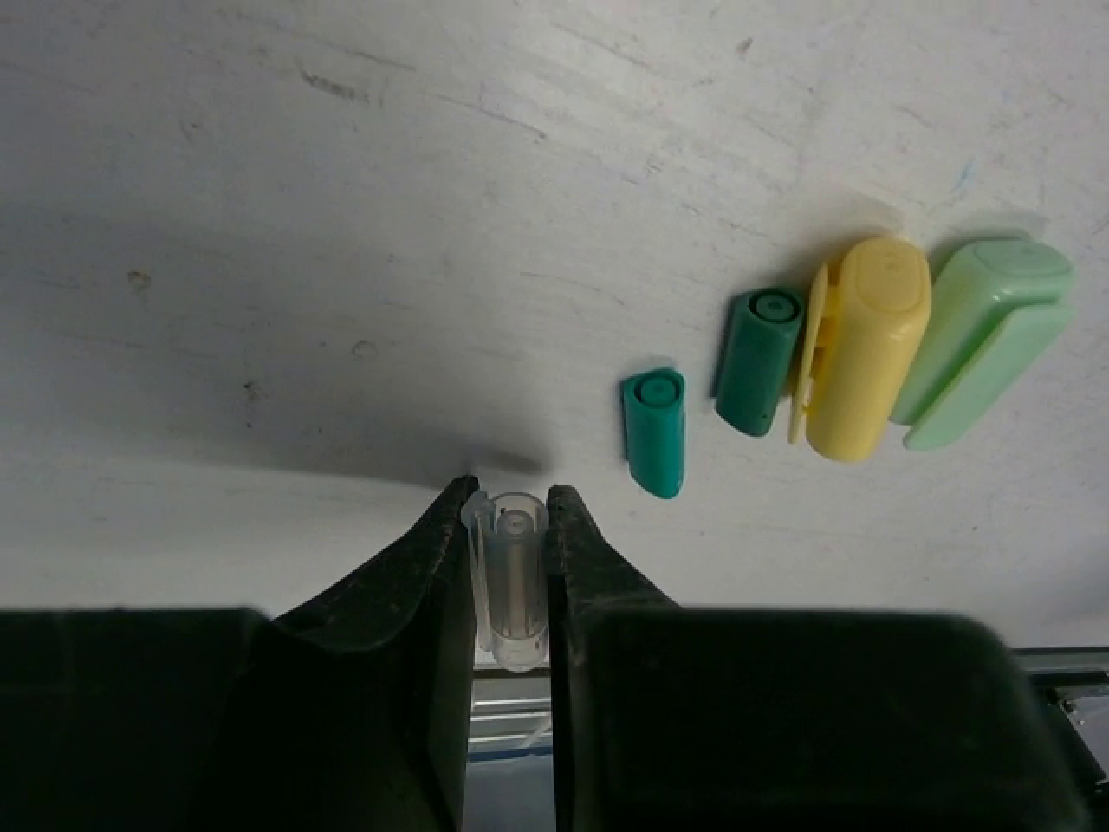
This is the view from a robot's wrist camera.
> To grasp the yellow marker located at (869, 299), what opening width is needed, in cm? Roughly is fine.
2 cm
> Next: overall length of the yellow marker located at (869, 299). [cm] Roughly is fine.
4 cm
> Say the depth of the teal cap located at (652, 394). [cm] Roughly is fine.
13 cm
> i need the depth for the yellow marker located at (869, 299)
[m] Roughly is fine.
0.11 m
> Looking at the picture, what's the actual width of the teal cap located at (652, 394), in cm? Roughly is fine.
1 cm
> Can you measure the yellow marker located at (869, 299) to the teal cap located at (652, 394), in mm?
41 mm
